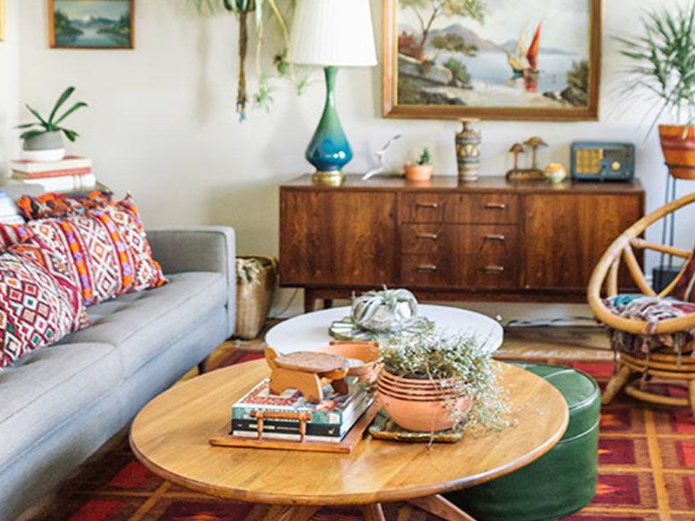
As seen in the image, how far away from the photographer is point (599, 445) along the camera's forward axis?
338cm

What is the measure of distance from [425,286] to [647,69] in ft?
4.61

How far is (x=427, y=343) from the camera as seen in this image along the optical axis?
226 cm

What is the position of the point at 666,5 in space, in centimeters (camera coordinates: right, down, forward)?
(142, -114, 474)

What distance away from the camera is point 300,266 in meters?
4.64

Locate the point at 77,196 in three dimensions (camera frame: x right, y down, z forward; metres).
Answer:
(-1.01, -0.24, 3.92)

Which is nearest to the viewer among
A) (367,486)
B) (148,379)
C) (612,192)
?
(367,486)

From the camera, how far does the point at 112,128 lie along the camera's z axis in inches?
204

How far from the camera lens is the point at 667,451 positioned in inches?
131

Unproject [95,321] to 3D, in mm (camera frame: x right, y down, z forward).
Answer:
(-783, 191, 3275)

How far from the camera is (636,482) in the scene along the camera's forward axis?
3059 millimetres

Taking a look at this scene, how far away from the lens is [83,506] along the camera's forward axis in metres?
2.89

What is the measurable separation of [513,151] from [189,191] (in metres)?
1.59

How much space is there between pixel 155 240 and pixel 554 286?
1.71m

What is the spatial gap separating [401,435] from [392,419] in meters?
0.08

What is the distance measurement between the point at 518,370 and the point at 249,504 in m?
0.82

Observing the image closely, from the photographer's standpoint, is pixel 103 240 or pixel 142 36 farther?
pixel 142 36

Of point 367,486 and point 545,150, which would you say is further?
point 545,150

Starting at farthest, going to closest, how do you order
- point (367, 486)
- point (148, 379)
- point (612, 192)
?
point (612, 192) > point (148, 379) > point (367, 486)

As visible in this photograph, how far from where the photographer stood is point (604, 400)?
3.78 m

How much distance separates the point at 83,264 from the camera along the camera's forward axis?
11.3ft

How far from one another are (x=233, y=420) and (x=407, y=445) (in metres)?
0.38

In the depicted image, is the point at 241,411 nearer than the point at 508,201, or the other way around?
the point at 241,411
